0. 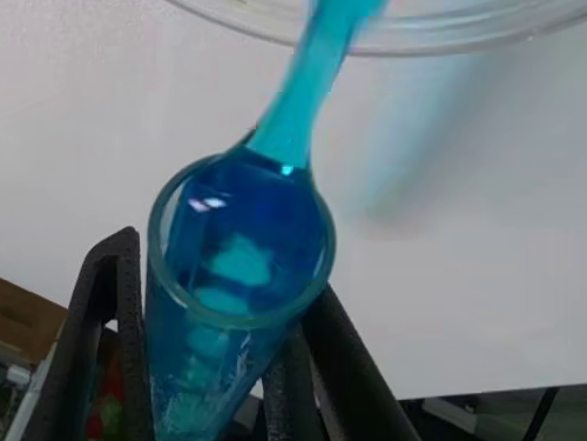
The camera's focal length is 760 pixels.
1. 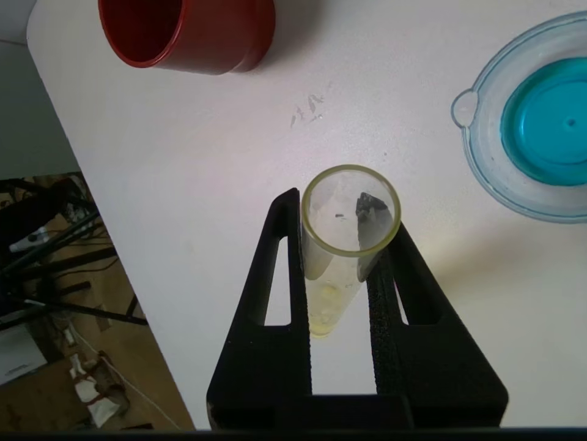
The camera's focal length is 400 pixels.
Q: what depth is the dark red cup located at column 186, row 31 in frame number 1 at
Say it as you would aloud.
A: twenty-two centimetres
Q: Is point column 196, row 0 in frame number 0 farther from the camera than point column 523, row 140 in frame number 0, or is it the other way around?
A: point column 523, row 140 in frame number 0
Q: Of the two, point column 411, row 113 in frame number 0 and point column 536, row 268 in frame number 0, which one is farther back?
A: point column 536, row 268 in frame number 0
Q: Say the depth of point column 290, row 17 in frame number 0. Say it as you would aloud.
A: eleven centimetres
